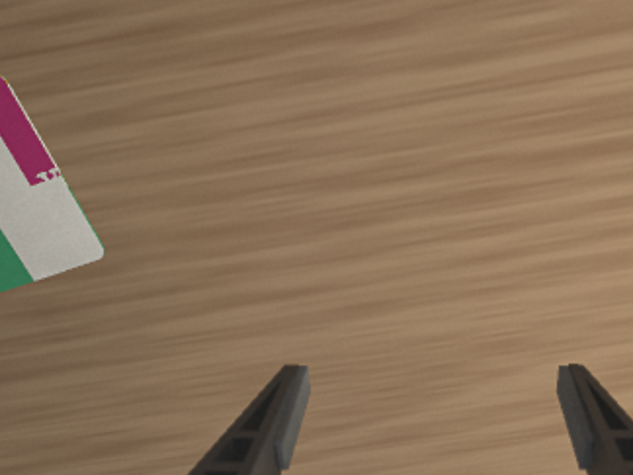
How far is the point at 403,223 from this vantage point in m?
0.182

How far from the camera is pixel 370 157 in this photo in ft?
0.581

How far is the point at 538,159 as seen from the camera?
0.170m

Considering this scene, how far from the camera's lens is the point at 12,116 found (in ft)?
0.617

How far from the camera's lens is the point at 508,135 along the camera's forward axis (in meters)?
0.169

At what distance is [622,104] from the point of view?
0.161 m
